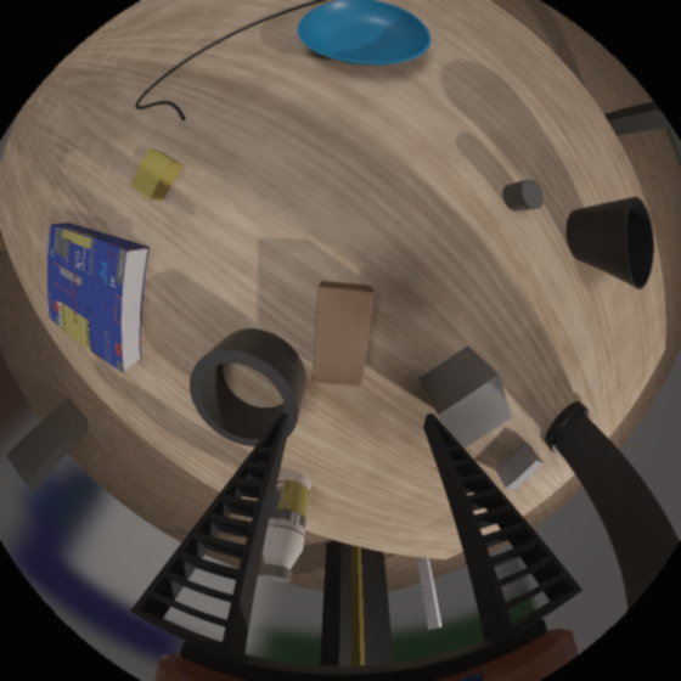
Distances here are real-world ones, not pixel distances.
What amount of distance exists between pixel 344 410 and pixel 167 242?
9.46 inches

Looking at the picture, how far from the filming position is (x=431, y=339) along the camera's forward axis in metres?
0.210

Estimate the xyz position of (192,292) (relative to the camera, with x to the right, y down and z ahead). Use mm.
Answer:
(-137, -44, 196)

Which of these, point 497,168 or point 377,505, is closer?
point 497,168

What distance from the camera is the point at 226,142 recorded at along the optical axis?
0.478 ft

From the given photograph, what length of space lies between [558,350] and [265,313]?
12.95 inches

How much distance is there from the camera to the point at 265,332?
205 mm

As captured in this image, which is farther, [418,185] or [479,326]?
[479,326]

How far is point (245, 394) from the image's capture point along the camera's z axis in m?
0.234

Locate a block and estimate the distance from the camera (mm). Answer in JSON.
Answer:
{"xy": [467, 397], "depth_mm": 166}

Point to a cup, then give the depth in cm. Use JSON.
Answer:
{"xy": [592, 247], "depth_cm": 12.9}

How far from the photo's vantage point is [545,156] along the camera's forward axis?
0.135 m

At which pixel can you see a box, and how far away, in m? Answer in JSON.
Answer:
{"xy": [342, 332], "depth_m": 0.177}

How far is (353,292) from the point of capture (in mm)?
166

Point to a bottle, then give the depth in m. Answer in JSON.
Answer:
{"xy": [286, 525], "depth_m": 0.204}

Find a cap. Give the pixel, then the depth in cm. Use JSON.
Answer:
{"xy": [523, 196], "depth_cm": 13.2}

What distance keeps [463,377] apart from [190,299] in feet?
0.827

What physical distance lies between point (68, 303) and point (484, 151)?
47.3 cm

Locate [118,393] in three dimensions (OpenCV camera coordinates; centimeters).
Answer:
(-32.0, 7.6, 24.5)

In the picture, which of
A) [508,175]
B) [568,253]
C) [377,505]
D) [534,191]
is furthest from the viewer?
[377,505]

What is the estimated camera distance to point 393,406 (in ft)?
0.777

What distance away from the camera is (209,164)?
0.501 ft
